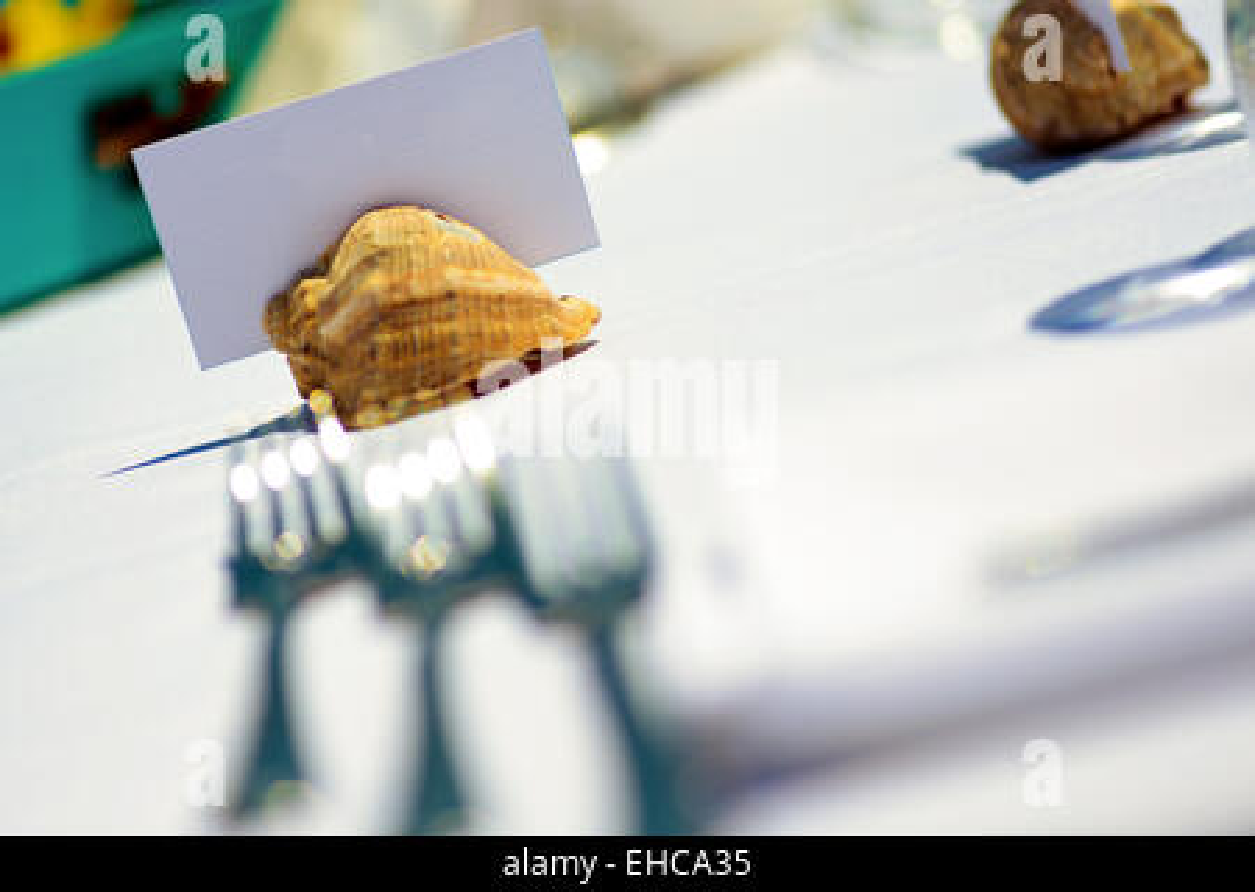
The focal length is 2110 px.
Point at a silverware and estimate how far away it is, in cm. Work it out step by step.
Location: (595, 597)
Edges: (550, 461), (673, 834)
Size in the image = sqrt((673 - 550)^2 + (834 - 461)^2) = 393 px
Physical size: about 7.4 cm
Distance from the camera = focal length * physical size / size in the image = 2110 * 7.4 / 393 = 39.7 cm
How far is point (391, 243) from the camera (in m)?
0.480
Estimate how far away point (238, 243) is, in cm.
51.2
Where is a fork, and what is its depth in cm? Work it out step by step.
Location: (433, 583)
Edges: (428, 834), (455, 422)
Size in the image = sqrt((455 - 428)^2 + (834 - 422)^2) = 413 px
Physical size: about 8.3 cm
Distance from the camera = focal length * physical size / size in the image = 2110 * 8.3 / 413 = 42.4 cm
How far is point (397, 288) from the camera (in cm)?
47.2
